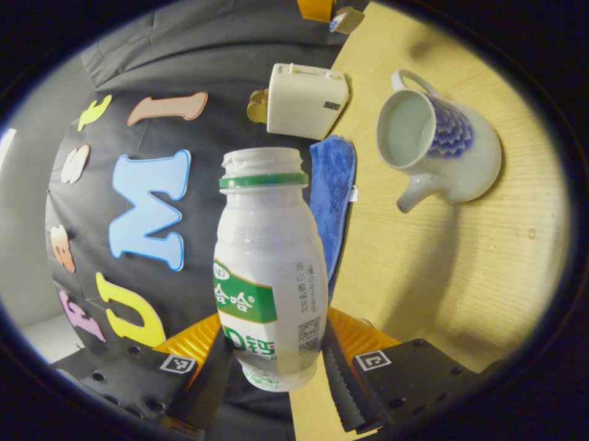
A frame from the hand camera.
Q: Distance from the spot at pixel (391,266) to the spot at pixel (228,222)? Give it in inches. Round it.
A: 7 in.
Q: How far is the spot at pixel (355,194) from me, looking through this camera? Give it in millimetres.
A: 295 mm.
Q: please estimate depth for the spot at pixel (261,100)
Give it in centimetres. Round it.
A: 39 cm.
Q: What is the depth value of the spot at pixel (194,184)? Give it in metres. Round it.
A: 0.49 m.
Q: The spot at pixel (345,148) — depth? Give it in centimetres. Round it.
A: 31 cm.
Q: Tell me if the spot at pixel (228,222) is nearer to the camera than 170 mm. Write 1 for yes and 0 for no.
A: 1
